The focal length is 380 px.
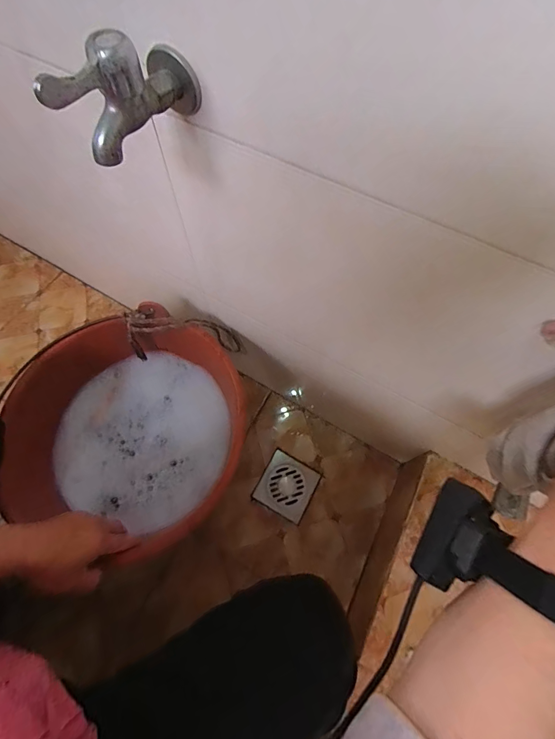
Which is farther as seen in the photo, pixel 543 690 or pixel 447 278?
pixel 447 278

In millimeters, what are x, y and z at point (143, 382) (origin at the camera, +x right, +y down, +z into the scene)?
(-229, 17, 658)

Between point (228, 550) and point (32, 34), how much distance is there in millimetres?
776

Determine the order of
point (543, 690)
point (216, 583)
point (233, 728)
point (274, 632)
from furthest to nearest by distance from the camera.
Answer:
point (216, 583)
point (274, 632)
point (233, 728)
point (543, 690)

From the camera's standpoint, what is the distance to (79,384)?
642mm

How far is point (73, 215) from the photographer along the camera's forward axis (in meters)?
1.04

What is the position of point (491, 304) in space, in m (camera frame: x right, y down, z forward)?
(0.172, -0.054, 0.300)

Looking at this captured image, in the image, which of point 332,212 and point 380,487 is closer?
point 332,212

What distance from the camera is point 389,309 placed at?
36.3cm

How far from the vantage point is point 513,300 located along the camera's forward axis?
288 mm

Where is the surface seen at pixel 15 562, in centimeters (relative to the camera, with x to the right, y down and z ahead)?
(-25.0, 18.1, 38.6)

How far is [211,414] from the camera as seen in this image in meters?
0.63

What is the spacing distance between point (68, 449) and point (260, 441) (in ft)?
1.12

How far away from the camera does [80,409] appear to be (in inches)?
25.24

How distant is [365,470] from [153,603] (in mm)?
437

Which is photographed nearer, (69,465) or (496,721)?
(496,721)

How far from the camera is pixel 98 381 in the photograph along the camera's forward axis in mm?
653

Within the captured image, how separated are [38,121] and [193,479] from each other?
2.191ft

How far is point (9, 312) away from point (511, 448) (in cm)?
104.1

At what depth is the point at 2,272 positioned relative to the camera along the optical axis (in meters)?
0.94

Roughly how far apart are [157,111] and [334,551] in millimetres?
713

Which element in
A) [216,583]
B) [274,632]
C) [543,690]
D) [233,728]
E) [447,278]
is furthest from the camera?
[216,583]

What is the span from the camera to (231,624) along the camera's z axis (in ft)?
1.56
